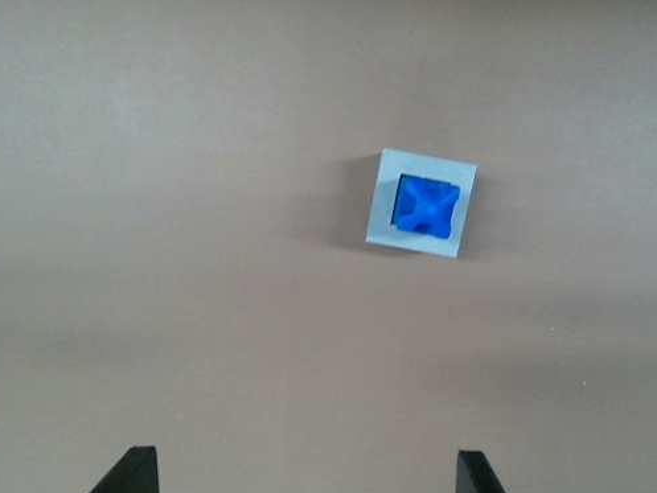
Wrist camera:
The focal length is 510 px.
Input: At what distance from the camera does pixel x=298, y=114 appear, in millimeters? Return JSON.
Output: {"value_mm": 561}
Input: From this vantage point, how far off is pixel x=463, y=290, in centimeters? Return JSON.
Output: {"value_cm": 57.4}
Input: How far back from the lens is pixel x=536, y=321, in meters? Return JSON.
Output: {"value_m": 0.574}
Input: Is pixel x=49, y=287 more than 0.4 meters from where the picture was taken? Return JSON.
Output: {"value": true}
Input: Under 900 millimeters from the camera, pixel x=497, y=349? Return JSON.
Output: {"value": true}
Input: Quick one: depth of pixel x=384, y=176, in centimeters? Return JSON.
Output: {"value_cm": 48.7}
